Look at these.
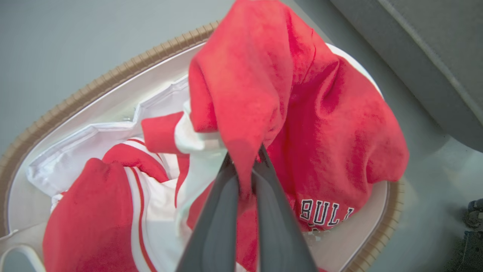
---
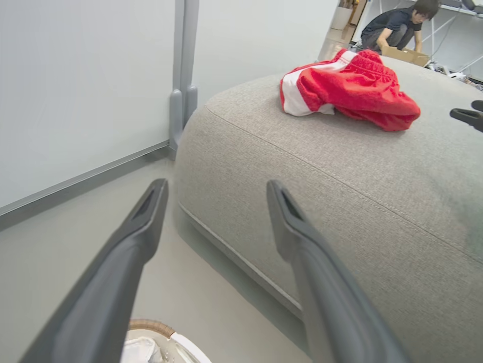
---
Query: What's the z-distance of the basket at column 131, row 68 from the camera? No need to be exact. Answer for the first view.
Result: Depth: 15 cm.
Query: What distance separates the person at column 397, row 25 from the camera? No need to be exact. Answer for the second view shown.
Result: Roughly 235 cm.
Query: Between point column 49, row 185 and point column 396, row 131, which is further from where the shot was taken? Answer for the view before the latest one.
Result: Point column 49, row 185 is deeper.
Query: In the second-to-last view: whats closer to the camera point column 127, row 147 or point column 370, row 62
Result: Closer: point column 127, row 147
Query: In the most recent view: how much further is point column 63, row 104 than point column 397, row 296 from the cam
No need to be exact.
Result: Estimated 14 cm.
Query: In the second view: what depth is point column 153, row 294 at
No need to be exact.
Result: 47 cm.
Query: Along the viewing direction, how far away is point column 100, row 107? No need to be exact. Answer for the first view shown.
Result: About 15 cm from the camera.
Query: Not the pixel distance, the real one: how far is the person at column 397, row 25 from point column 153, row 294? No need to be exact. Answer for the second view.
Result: roughly 299 cm
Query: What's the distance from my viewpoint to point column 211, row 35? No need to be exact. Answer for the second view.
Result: About 67 cm.
